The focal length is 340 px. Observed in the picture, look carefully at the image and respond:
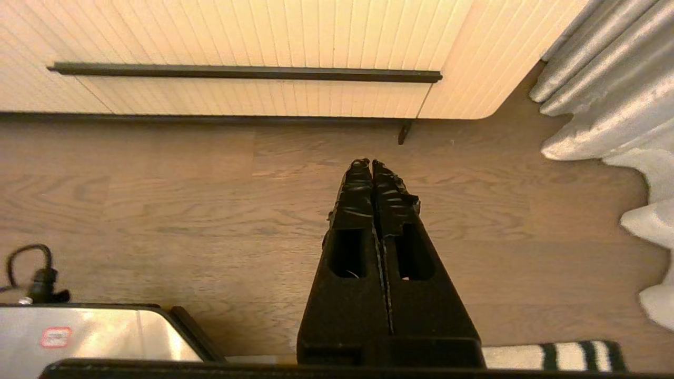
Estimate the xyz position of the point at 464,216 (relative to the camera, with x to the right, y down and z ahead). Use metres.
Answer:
(0.273, 0.057, 0.732)

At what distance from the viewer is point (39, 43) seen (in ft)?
1.567

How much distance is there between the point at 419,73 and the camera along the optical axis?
51.9cm

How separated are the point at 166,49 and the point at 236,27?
0.397 ft

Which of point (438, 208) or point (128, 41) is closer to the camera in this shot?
point (128, 41)

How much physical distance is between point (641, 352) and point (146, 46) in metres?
1.028

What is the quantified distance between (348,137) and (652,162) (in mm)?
673

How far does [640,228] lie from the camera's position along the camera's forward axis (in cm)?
71.1

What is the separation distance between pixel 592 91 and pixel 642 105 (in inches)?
6.96

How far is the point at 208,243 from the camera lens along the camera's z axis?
69.8 centimetres

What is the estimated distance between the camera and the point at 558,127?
81.1cm

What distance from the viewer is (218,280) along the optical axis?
0.674 metres

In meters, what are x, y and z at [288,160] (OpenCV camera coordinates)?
(-0.113, -0.067, 0.768)

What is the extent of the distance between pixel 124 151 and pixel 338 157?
0.487m

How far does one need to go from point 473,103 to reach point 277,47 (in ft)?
1.185

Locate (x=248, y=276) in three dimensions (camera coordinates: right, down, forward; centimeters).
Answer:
(-18.0, 17.4, 67.9)

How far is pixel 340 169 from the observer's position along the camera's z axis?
761 millimetres

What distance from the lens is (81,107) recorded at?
634mm

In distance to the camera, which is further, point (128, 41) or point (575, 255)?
point (575, 255)

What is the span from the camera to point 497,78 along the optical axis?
0.545 metres

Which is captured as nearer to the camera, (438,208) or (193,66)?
(193,66)
